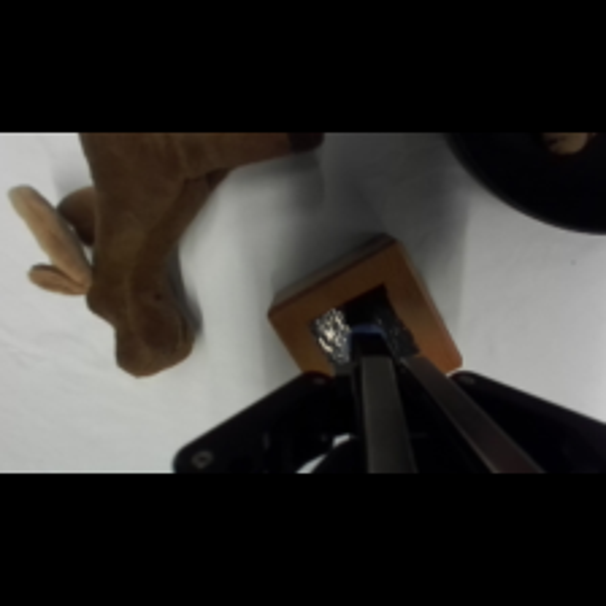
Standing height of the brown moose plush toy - 2.2 in
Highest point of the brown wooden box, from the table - 1.5 in
